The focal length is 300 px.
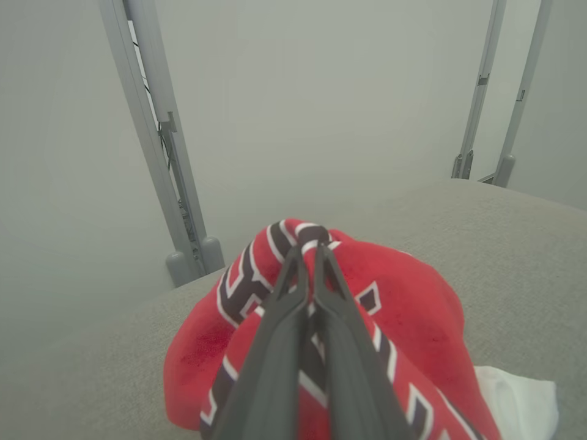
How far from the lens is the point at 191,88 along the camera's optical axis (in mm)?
535

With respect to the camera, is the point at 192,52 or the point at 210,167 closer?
the point at 192,52

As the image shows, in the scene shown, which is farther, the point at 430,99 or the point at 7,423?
the point at 430,99

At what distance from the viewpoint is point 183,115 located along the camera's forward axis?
0.546 m

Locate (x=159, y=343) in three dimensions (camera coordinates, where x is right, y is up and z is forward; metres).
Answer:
(-0.118, -0.109, 0.267)

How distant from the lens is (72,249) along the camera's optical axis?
1.709 feet

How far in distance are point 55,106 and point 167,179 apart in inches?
7.44

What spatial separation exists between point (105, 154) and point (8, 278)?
25.0 cm

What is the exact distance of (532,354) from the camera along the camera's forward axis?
214 millimetres

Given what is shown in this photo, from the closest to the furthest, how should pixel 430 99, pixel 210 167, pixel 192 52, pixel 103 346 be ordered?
pixel 103 346 → pixel 192 52 → pixel 210 167 → pixel 430 99

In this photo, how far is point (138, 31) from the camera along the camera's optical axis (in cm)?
46.8

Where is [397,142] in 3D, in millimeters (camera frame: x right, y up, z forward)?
(307, 227, 868)

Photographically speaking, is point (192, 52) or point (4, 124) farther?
point (192, 52)

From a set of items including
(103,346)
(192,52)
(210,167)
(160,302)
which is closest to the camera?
(103,346)

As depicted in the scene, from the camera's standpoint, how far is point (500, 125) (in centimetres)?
98.2

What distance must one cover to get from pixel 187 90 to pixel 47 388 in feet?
1.521

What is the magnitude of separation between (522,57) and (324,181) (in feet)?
2.441

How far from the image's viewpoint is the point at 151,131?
52.4 cm

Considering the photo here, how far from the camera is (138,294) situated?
619 mm

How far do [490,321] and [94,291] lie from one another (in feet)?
2.069

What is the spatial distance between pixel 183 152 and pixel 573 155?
41.41 inches

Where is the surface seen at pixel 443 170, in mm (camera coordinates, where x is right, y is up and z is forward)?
(544, 182, 1057)

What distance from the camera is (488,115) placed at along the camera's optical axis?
3.304 ft
